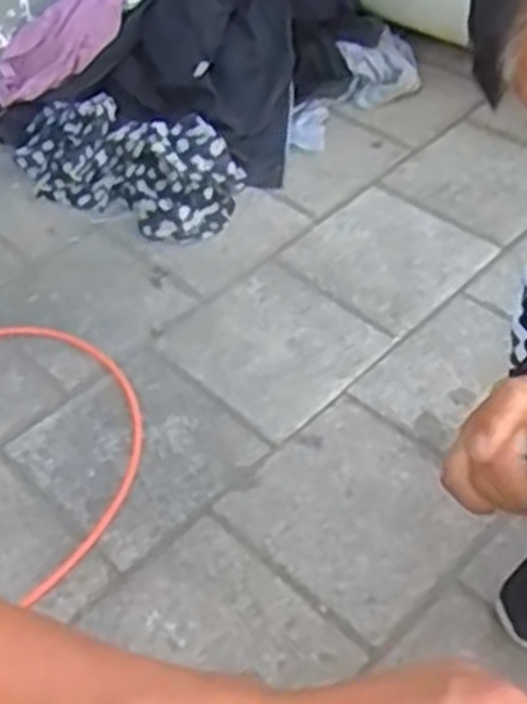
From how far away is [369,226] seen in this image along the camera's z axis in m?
1.437

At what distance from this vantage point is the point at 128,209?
1413 millimetres

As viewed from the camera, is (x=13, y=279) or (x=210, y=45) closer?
(x=13, y=279)

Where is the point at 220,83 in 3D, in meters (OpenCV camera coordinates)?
(-0.067, -0.426, 1.482)

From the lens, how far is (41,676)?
0.351 meters

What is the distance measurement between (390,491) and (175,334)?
13.70 inches

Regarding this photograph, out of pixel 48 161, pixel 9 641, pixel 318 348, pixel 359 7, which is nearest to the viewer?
pixel 9 641

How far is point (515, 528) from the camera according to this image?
3.542 feet

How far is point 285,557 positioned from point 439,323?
1.315 ft

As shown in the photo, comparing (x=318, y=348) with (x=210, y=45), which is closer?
(x=318, y=348)

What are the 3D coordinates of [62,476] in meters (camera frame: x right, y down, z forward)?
(-0.236, 0.144, 1.118)

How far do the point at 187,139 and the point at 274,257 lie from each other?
0.242 m

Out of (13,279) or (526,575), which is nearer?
(526,575)

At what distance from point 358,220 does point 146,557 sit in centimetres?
63.3

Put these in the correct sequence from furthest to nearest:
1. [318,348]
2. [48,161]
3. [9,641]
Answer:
[48,161] > [318,348] > [9,641]

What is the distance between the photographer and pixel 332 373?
4.039ft

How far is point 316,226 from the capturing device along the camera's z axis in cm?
142.3

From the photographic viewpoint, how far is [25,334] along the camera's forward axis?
4.125 ft

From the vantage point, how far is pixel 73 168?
1425mm

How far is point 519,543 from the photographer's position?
106.8 cm

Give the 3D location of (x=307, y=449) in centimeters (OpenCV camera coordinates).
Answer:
(5.0, 11.2, 115.1)

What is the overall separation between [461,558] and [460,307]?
0.366 meters

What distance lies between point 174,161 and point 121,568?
0.649 metres
